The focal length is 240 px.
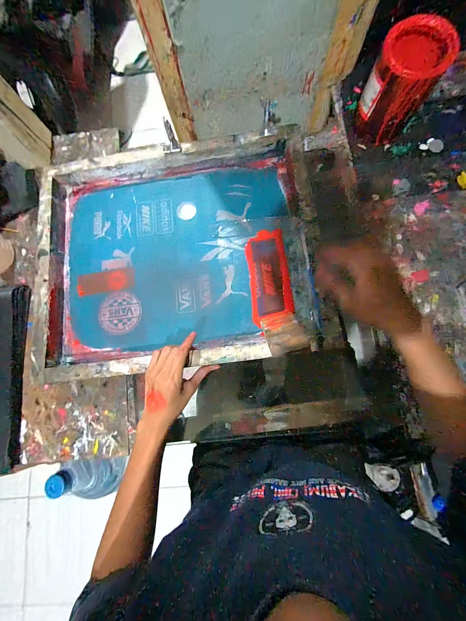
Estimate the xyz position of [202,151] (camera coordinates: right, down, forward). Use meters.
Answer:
(-0.062, -0.324, 0.485)

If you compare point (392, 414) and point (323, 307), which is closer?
point (392, 414)

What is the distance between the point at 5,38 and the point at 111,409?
3.965 feet

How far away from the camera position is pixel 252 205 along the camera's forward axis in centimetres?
49.2

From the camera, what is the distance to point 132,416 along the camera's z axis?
45.9cm

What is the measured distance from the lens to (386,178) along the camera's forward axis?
48.8cm

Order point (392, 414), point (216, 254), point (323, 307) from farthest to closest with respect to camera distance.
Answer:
1. point (216, 254)
2. point (323, 307)
3. point (392, 414)

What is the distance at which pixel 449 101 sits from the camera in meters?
0.481

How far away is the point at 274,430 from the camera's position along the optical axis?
44.0 centimetres

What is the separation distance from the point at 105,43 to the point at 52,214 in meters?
1.432

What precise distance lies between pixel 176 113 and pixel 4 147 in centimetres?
37.3

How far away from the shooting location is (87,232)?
511 millimetres

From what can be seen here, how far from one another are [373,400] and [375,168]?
1.501ft

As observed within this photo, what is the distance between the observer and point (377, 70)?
1.349 ft

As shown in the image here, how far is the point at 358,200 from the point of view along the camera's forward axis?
0.494 m

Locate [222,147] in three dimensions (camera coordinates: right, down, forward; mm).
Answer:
(-22, -334, 490)

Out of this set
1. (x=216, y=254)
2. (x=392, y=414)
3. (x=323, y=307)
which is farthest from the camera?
(x=216, y=254)

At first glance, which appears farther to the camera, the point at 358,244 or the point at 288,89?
the point at 288,89

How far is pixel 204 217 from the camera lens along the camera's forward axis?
501 mm

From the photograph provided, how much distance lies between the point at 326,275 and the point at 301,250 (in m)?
0.074

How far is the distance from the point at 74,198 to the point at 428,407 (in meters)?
0.753

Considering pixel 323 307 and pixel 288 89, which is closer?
pixel 323 307

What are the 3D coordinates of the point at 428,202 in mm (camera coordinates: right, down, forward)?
(388, -215, 475)
